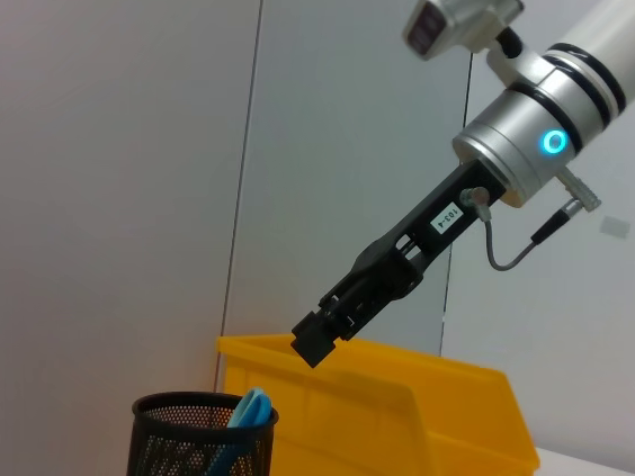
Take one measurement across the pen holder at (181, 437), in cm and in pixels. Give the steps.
Actual size: about 7.3 cm
Edges: (132, 434), (273, 434)
Size in the image = 273 - 132 = 141 px
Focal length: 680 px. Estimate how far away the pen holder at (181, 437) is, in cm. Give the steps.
Distance from the camera = focal length * actual size / size in the image = 680 * 7.3 / 141 = 35.2 cm
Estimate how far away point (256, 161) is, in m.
0.605
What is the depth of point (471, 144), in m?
0.403
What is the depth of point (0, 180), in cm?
42.9
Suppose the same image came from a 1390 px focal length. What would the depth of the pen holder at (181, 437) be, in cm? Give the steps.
Distance from the camera = focal length * actual size / size in the image = 1390 * 7.3 / 141 = 72.0 cm
